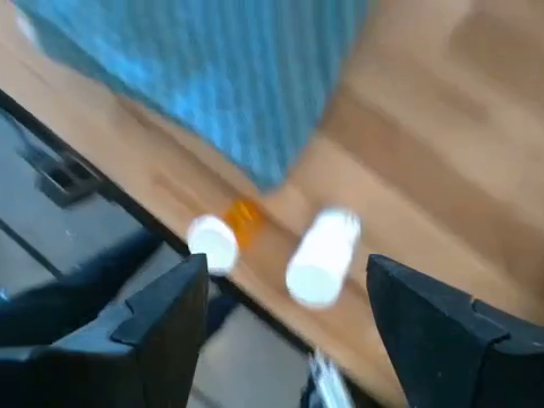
Is the spot at pixel (x=101, y=57) in excess of 30 inches from the lens?
No

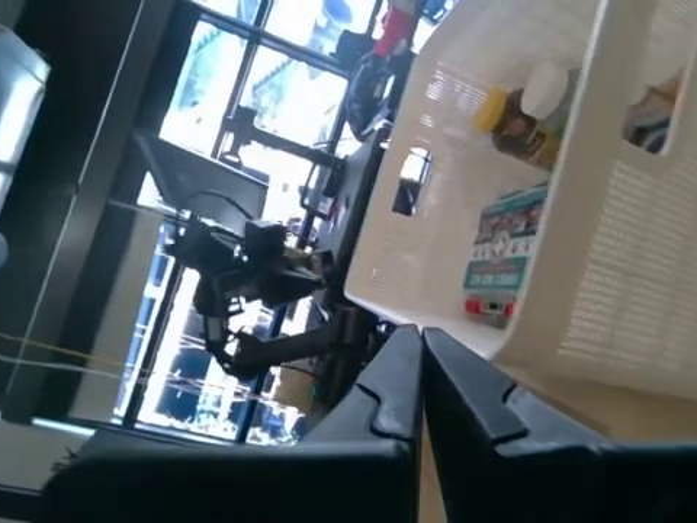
Is the spot at pixel (x=331, y=199) in excess of 40 inches from the lens?
Yes

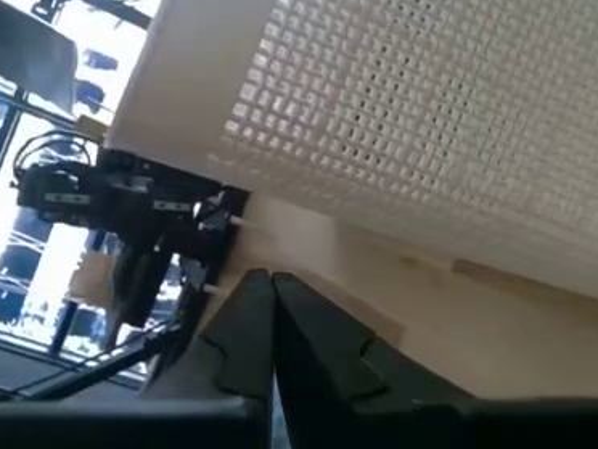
Is the spot at pixel (x=49, y=359) in excess of 300 inches from the lens?
No

